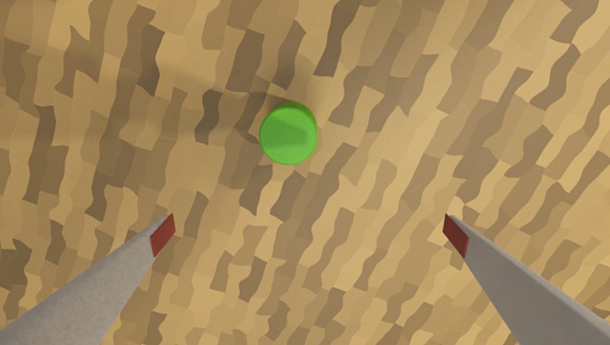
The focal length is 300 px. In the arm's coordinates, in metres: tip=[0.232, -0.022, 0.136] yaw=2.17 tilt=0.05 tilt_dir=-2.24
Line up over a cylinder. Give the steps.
Cylinder: at (289, 134)
Spot straight below the gripper: (310, 155)
Offset right in the picture ~ -0.013 m
Offset up in the picture ~ 0.014 m
Picture right, in the arm's axes = (cos(yaw), sin(yaw)) = (cos(2.17), sin(2.17)) = (-0.564, 0.826)
Picture up, in the arm's axes = (-sin(yaw), cos(yaw)) = (-0.826, -0.564)
Move = offset right * picture right + offset up * picture up = -0.013 * (-0.564, 0.826) + 0.014 * (-0.826, -0.564) = (-0.004, -0.019) m
New position = tip + move = (0.232, -0.022) + (-0.004, -0.019) = (0.228, -0.041) m
Length of the move = sqrt((-0.004)**2 + (-0.019)**2) = 0.019 m
Lined up already (within 0.02 m)? 0.019 < 0.02, so yes
